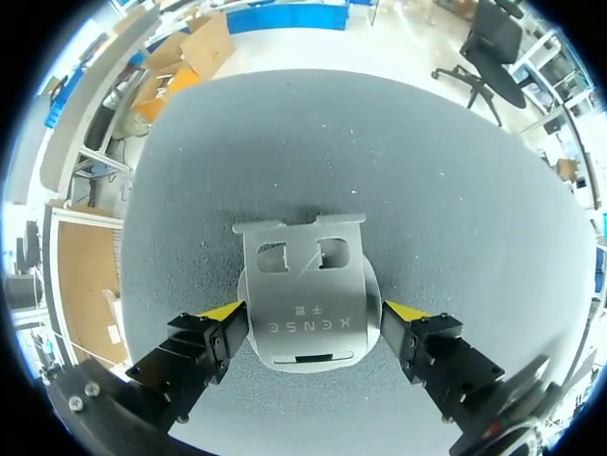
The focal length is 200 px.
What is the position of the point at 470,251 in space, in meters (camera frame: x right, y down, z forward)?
(0.123, 0.016, 0.111)

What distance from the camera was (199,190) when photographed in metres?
0.126

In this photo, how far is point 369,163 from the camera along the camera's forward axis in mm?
122

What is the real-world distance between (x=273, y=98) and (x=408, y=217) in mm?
130

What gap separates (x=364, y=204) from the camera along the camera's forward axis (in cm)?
11.9

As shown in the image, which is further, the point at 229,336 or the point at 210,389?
the point at 210,389

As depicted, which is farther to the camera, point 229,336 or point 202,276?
point 202,276

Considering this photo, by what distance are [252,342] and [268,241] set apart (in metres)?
0.068

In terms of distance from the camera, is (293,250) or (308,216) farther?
(308,216)

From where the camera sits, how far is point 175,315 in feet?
0.385

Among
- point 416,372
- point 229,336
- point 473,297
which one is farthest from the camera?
point 473,297

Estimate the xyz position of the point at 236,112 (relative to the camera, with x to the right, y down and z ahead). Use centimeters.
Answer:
(-5.3, -8.9, 13.2)

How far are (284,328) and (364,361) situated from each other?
0.209 feet

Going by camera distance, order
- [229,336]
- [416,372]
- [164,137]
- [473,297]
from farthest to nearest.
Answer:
[164,137], [473,297], [229,336], [416,372]

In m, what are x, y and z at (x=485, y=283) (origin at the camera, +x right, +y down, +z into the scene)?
(0.143, 0.043, 0.107)

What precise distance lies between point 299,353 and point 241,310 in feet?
0.125

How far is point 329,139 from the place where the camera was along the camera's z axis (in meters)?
0.125

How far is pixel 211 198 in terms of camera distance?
4.90 inches

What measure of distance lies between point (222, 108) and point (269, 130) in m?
0.051

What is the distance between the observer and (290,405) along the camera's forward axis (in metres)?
0.106

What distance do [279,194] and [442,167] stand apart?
4.66 inches

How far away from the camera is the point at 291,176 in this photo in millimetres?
123

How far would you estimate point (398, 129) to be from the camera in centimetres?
12.4
